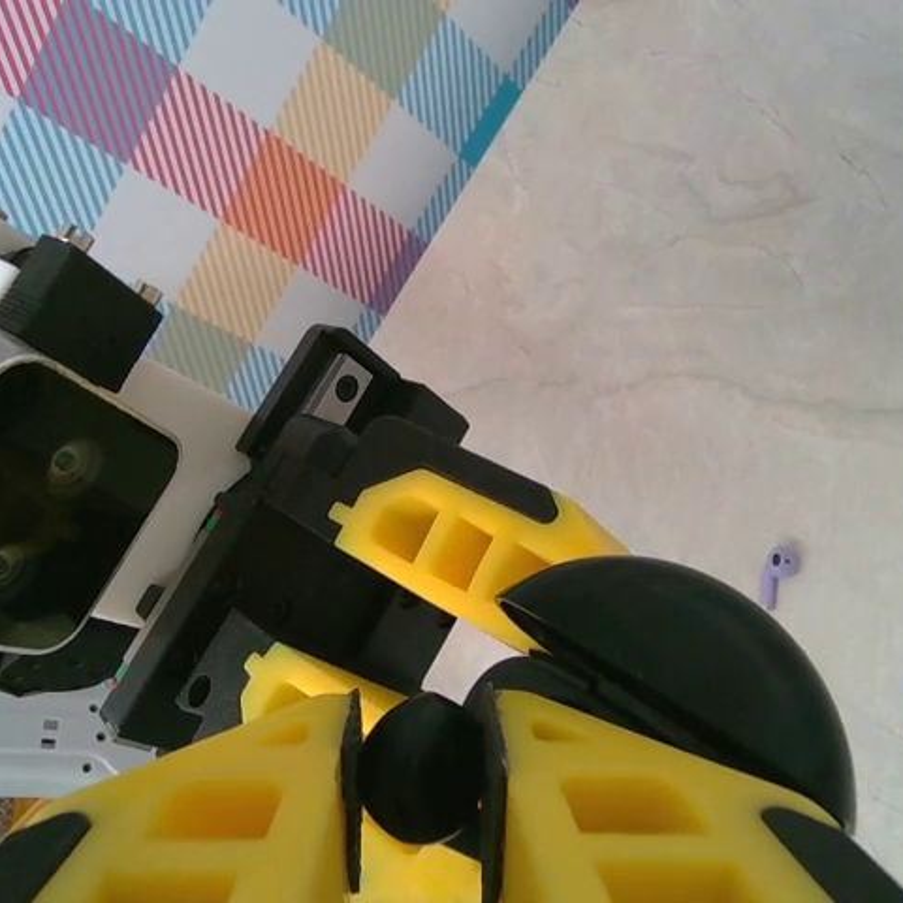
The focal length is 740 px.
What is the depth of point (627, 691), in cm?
9.6
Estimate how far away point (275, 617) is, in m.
0.146
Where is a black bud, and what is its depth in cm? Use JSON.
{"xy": [422, 762], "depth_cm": 8.1}
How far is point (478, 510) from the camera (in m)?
0.120
